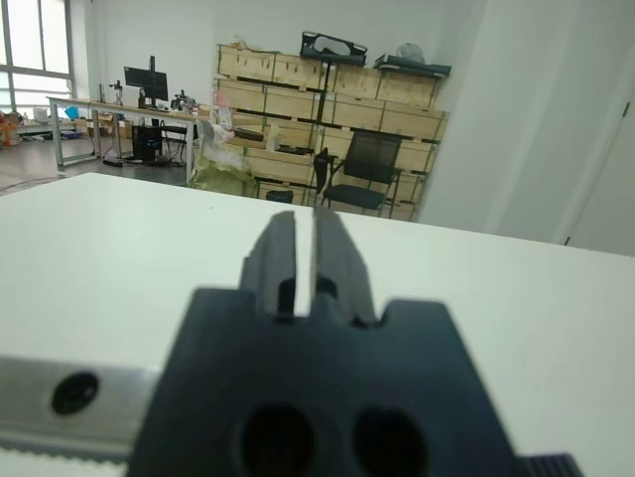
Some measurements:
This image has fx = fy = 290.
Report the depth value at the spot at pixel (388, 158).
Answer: 2449 mm.
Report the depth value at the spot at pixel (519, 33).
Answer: 2011 mm.
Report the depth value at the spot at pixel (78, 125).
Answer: 4097 mm.
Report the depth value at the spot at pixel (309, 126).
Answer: 2695 mm.
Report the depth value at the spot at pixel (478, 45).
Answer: 2121 mm.
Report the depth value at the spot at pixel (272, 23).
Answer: 3010 mm.
